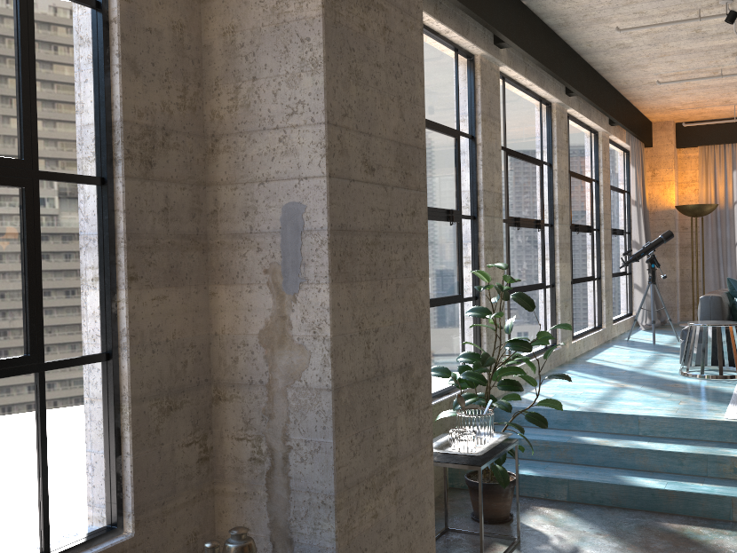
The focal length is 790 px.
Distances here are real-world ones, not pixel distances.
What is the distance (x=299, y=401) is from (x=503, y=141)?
4.31 meters

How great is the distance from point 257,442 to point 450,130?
10.6ft

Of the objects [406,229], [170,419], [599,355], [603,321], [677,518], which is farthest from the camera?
[603,321]

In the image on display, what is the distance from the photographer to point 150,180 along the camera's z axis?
2.93 metres

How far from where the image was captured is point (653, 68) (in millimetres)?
8802

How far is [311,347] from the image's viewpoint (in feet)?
9.84

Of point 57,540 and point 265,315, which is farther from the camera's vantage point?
point 265,315

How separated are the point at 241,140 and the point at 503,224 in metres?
3.98

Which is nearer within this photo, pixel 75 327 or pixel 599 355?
pixel 75 327

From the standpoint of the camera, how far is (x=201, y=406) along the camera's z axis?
317cm

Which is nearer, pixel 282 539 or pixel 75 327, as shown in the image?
pixel 75 327

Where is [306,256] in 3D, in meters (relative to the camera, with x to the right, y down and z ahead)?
(-0.23, -0.07, 3.00)

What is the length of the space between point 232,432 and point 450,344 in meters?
2.72

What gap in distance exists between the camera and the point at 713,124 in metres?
12.2

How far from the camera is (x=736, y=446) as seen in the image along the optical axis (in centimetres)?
509

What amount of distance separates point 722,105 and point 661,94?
4.76 feet

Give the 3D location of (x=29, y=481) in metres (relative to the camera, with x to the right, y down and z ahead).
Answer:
(-1.08, 0.66, 2.55)

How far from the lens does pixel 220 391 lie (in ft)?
10.5

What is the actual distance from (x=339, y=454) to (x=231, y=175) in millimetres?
1174

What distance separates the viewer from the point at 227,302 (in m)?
3.18

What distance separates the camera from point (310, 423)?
3.01 meters

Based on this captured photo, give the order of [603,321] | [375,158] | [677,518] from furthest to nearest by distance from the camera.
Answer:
[603,321] > [677,518] > [375,158]

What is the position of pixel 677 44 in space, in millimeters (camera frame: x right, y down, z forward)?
(3092, -2322, 7797)
